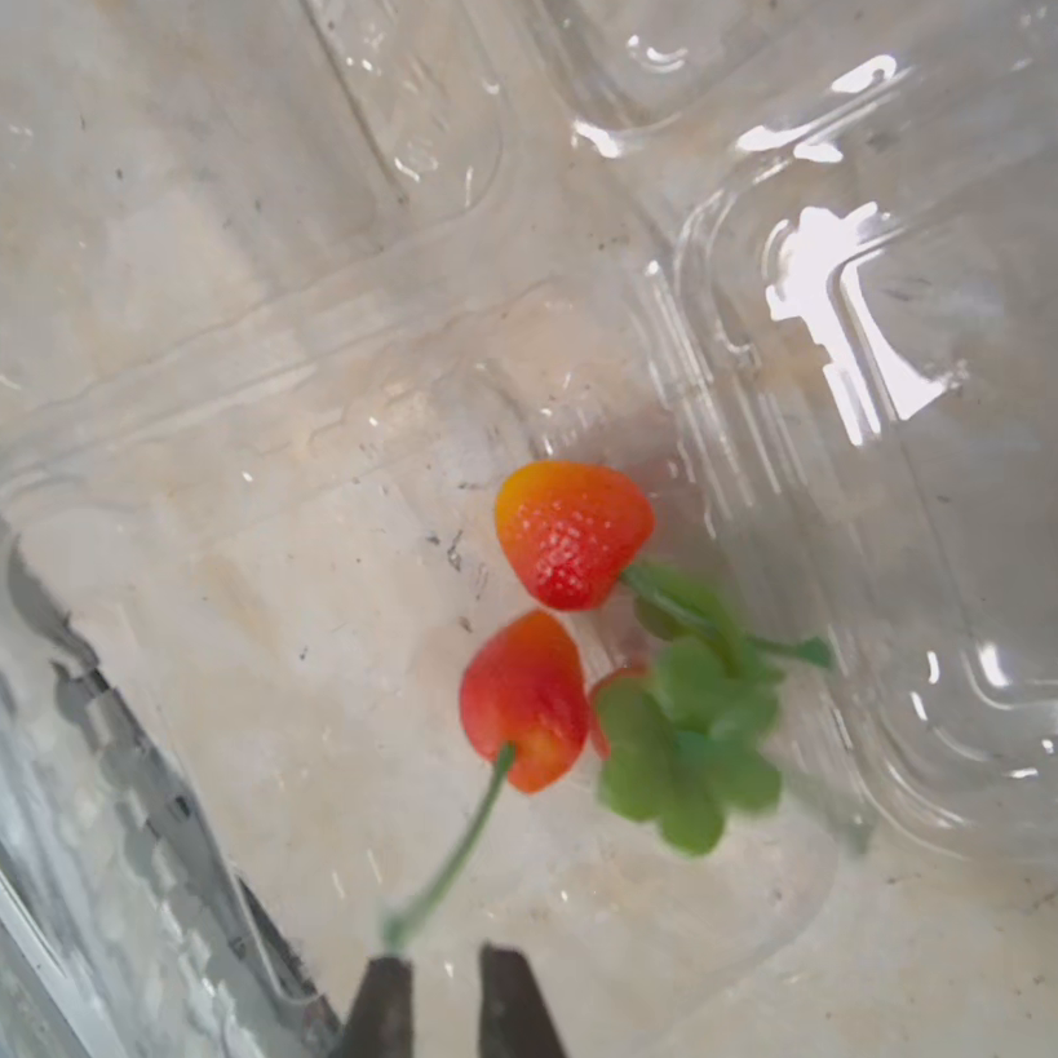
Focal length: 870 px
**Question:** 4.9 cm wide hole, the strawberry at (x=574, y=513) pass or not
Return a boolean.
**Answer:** True

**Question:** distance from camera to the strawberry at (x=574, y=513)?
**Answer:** About 5.2 in from the camera.

